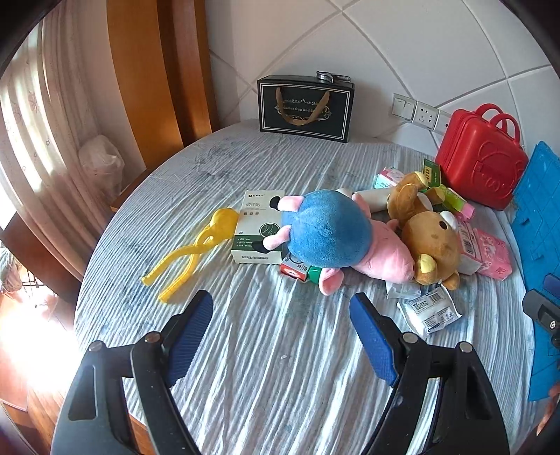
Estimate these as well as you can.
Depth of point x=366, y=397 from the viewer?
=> Somewhere near 7.8 inches.
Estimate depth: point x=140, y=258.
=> Estimated at 13.4 inches.
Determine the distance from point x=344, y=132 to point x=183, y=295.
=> 23.1 inches or so.
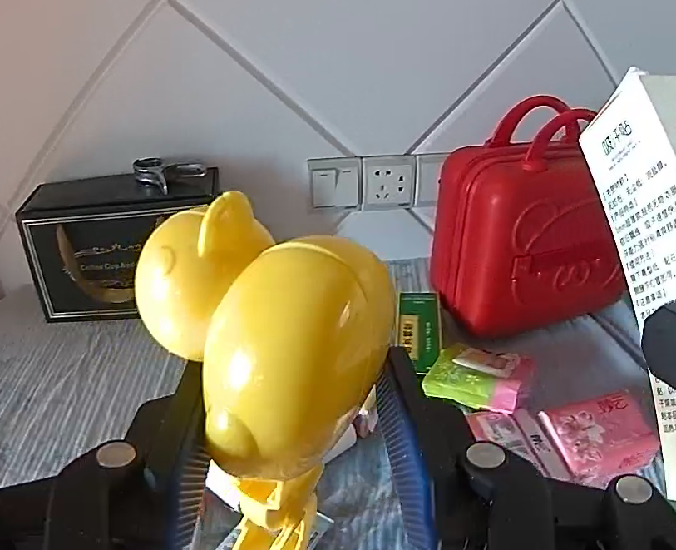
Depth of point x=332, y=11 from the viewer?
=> Somewhere near 24.7 inches.
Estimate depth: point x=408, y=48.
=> Estimated at 26.5 inches.
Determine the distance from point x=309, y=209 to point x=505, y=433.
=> 17.8 inches or so.
